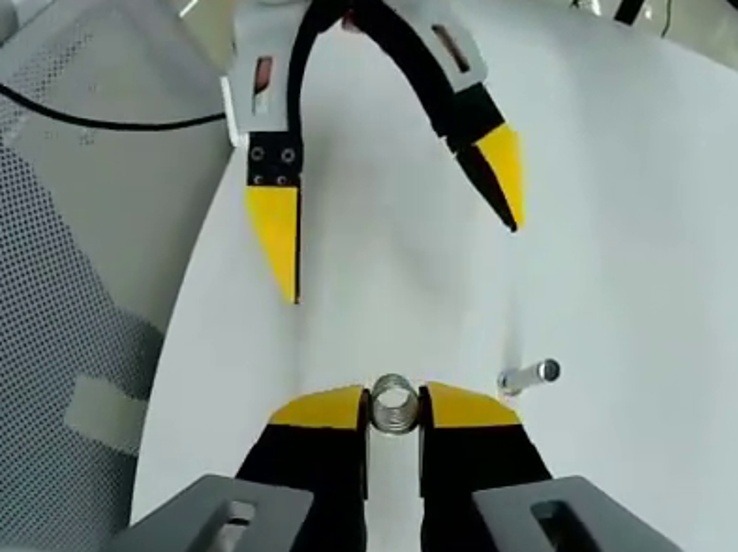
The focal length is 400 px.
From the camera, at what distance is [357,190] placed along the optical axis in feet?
0.894

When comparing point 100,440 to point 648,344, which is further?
point 648,344

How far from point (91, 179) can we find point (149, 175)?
46mm

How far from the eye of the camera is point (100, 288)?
0.211 metres

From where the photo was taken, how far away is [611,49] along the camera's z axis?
0.357m

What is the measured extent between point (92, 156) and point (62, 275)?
7.4 cm

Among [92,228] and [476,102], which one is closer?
[476,102]

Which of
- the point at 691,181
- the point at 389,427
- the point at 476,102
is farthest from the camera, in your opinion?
the point at 691,181

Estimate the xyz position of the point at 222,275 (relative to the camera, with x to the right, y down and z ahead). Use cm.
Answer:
(-9.5, 0.1, 24.7)

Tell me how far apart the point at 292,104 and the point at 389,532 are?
22.1 cm

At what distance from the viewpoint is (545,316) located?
0.239 m

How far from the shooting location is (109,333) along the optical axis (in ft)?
0.711

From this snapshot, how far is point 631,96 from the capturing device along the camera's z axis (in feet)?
1.067

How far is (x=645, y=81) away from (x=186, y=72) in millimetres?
474

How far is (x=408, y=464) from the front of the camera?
0.206m

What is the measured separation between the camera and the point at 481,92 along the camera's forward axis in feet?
0.516

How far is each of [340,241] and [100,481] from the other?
24.0 cm

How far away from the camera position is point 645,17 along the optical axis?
1.600 m

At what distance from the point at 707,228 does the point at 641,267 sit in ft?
0.354

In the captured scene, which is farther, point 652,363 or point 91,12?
point 652,363

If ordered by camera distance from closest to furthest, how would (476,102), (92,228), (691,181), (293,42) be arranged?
(293,42)
(476,102)
(92,228)
(691,181)

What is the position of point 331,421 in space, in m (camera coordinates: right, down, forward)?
(-0.009, 0.036, 0.093)

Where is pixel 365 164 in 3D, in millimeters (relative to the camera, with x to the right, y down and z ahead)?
(-3, -81, 281)
